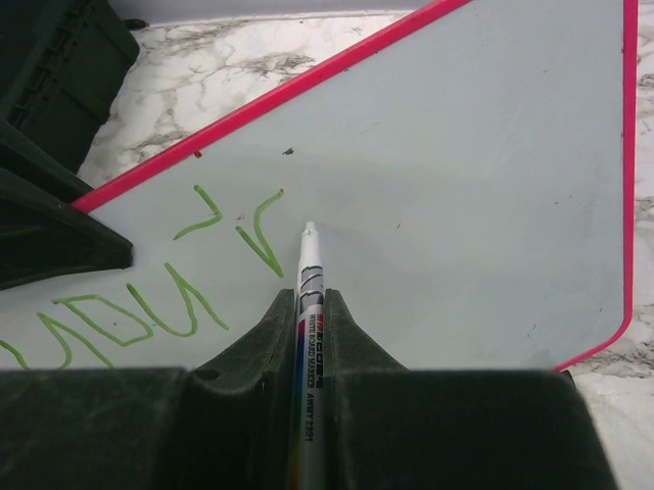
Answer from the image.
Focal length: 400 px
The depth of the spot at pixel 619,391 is 31.0 cm.
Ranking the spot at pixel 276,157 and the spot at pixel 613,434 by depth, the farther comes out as the spot at pixel 613,434.
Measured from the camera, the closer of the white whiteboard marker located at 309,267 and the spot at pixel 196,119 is the white whiteboard marker located at 309,267.
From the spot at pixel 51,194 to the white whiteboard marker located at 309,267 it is 10.1 cm.
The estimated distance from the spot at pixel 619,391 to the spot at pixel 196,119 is 52.8 cm.
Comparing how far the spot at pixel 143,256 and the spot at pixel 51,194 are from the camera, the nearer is the spot at pixel 51,194.
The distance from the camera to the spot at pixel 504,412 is 3.6 cm.
